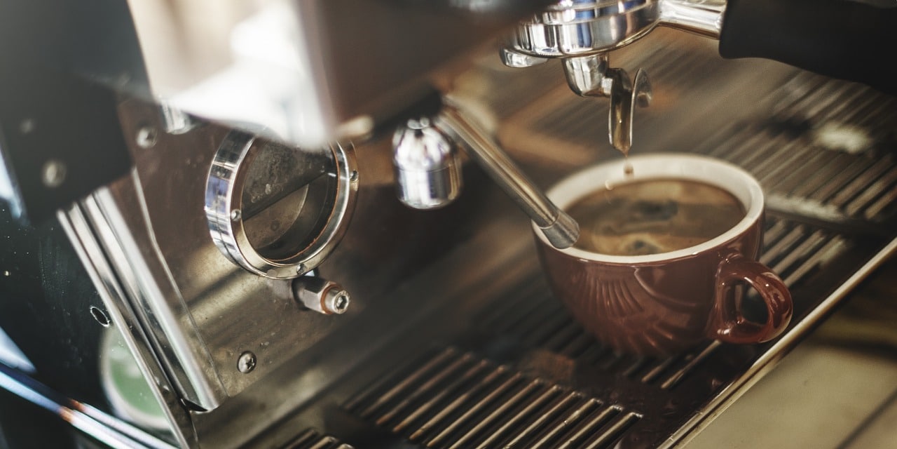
### Estimate the maroon ceramic cup's real width, not how big it looks in the image.
I'd say 0.105 meters.

### Distance of the maroon ceramic cup from the lens?
Approximately 0.595 meters.

